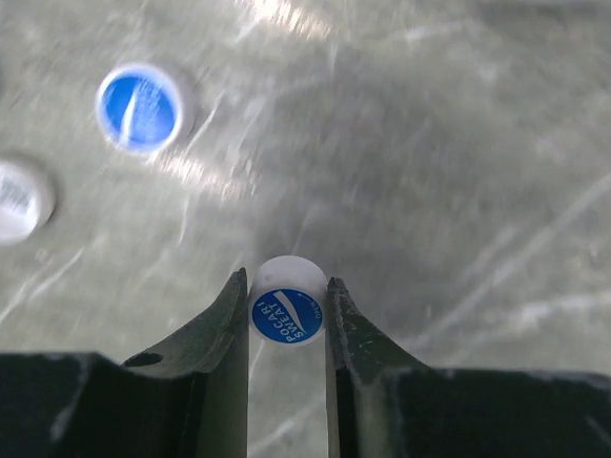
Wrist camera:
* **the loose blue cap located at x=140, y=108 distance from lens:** 5.4 inches
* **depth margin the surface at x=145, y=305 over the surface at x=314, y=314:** 1.7 inches
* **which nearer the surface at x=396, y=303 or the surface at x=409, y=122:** The surface at x=409, y=122
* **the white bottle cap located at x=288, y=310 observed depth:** 5.4 inches
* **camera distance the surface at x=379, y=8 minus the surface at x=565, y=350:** -2.0 inches
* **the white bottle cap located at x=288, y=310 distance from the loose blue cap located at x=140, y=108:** 3.3 inches
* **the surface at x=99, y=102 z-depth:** 5.4 inches
